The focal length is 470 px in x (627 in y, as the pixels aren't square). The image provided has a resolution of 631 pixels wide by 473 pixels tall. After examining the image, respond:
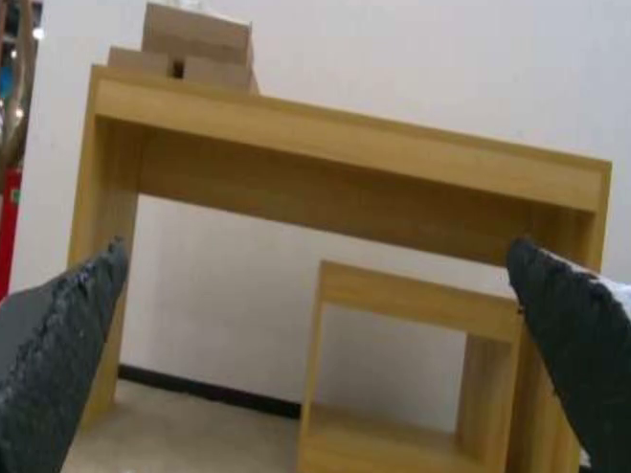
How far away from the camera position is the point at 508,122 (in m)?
1.844

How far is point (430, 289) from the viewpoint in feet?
4.400

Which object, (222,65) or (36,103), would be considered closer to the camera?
(222,65)

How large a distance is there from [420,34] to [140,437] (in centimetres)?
147.7

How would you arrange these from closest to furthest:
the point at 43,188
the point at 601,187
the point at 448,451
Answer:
1. the point at 601,187
2. the point at 448,451
3. the point at 43,188

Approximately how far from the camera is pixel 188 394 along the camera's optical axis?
175.9 centimetres

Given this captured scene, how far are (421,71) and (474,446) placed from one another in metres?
1.045

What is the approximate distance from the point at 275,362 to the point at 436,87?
3.325 feet

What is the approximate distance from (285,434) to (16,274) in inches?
46.43

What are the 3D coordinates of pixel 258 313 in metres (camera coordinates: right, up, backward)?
(-0.230, -0.227, -1.809)

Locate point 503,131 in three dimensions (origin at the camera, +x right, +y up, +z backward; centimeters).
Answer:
(71.3, 30.1, -183.6)

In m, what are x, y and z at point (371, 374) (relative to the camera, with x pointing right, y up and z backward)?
(0.210, -0.400, -1.795)

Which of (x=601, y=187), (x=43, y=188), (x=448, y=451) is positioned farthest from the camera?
(x=43, y=188)

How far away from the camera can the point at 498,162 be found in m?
1.231

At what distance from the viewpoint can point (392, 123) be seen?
1226 millimetres

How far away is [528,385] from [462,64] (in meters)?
0.942

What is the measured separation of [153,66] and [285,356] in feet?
3.119

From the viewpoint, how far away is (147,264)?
1.807m

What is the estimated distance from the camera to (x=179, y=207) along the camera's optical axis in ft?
6.011

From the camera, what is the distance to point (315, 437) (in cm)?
134.4

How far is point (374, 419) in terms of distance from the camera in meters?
1.602

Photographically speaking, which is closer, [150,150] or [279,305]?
[150,150]
